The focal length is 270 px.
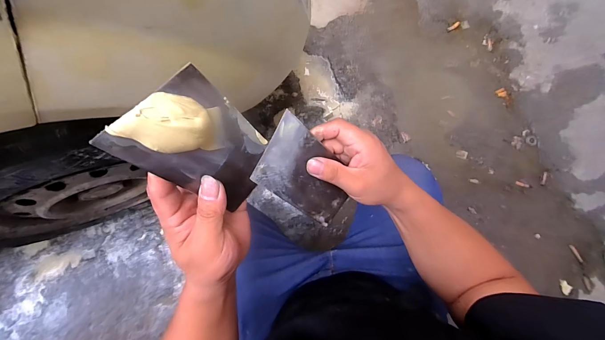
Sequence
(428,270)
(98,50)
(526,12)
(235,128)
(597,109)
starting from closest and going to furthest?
(235,128), (98,50), (428,270), (597,109), (526,12)

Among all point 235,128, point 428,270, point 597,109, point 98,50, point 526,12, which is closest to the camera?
point 235,128

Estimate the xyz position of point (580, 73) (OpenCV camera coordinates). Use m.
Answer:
(0.867, -0.302, 0.857)

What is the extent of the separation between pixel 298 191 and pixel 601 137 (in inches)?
43.70

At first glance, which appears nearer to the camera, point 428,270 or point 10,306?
point 428,270

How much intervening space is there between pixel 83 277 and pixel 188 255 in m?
0.97

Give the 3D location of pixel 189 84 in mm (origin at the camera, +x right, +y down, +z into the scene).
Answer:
(-73, -56, 179)

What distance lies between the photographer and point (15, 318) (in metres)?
0.90

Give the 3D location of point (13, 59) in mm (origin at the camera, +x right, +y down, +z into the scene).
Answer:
(-230, -88, 218)

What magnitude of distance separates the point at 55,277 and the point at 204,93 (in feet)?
3.65

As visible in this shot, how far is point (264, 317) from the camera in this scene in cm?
50.5

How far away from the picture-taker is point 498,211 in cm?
88.7

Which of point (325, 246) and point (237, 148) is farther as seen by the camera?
point (325, 246)

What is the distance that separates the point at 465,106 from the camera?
0.90 metres

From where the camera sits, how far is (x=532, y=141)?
89.5 centimetres

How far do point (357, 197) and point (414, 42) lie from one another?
0.84m

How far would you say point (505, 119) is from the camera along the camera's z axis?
2.997 feet

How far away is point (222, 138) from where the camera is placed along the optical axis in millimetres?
215

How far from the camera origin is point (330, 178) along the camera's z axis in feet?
0.94

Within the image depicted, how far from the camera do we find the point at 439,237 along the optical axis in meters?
0.34

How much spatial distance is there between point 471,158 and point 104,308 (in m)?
1.28

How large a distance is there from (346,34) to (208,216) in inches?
36.38

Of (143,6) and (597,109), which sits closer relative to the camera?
(143,6)
